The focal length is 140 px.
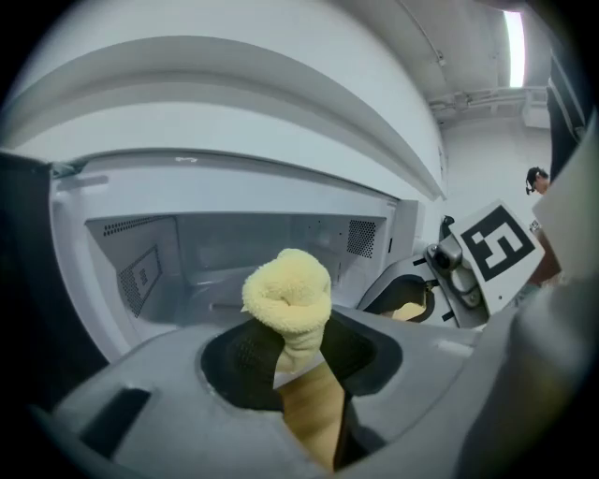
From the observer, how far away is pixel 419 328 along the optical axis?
1.71 inches

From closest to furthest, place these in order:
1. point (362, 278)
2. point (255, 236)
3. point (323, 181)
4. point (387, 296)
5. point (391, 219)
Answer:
point (323, 181)
point (387, 296)
point (391, 219)
point (362, 278)
point (255, 236)

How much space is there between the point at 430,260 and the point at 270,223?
0.335 metres

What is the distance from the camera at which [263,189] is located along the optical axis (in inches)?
3.11

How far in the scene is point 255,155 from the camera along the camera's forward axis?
0.069 metres

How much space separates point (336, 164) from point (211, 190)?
0.298 feet

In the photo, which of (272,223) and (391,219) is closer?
(391,219)

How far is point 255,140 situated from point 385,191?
0.517 ft

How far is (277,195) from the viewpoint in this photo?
0.278ft

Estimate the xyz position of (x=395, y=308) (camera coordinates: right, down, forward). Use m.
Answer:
(0.118, 0.088, 0.145)

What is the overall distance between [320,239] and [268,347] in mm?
242

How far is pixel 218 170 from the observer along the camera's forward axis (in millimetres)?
63

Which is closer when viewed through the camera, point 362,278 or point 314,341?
point 314,341

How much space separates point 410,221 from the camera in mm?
184

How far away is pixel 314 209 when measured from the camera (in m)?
0.104

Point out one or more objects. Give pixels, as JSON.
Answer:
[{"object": "cloth", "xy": [287, 293]}]

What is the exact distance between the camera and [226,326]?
61mm

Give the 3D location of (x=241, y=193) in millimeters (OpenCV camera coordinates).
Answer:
(-32, -24, 73)
